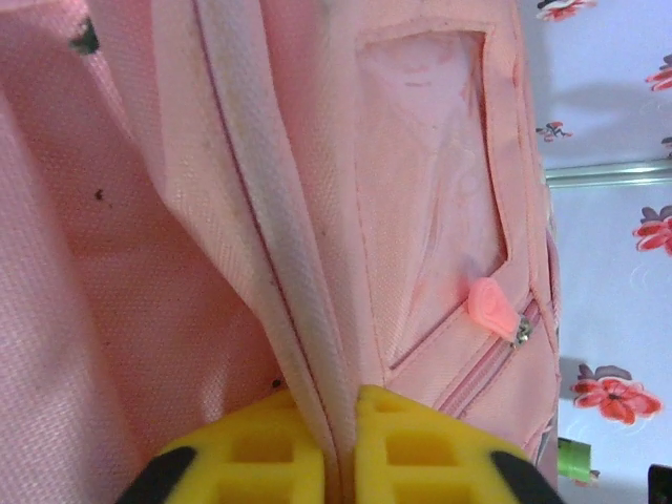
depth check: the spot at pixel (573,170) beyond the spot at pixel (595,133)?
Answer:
yes
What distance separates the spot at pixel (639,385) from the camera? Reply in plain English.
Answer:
That's 63.9 cm.
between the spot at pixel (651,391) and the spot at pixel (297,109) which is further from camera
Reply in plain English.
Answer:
The more distant is the spot at pixel (651,391).
